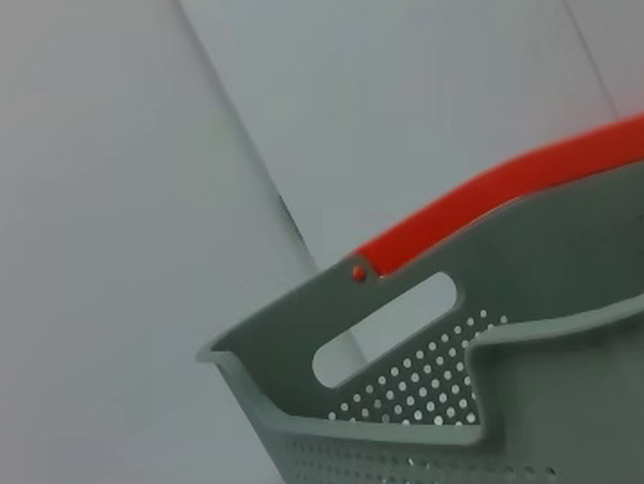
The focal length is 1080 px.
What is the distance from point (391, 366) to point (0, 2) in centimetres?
47.3

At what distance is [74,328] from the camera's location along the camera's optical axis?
894 mm

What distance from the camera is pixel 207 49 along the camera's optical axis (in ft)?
3.124

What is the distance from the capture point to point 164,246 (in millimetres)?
932

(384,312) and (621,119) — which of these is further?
(384,312)

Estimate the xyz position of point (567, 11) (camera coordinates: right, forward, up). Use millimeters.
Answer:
(138, 622, 129)

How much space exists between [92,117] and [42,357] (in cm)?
20.5

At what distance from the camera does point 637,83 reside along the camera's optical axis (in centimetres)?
60.4

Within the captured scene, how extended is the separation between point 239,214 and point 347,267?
327 mm

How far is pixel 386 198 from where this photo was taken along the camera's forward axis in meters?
0.846

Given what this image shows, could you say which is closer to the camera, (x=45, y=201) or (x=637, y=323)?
(x=637, y=323)

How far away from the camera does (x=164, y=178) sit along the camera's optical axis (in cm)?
93.8

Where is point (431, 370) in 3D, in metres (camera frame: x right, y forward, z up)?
(0.067, 0.660, -0.078)

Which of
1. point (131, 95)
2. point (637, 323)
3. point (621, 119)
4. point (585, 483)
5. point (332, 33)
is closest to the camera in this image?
point (637, 323)

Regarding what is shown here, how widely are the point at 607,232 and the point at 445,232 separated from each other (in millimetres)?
96

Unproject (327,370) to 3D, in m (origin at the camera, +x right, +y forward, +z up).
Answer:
(0.005, 0.990, -0.118)

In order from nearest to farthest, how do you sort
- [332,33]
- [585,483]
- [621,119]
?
[585,483] < [621,119] < [332,33]

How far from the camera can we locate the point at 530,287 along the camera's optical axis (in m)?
0.683

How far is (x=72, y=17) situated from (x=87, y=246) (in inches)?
7.54

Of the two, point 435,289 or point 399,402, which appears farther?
point 435,289

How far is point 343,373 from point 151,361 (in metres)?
0.183

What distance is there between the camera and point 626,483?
32.1 centimetres

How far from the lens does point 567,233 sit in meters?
0.660
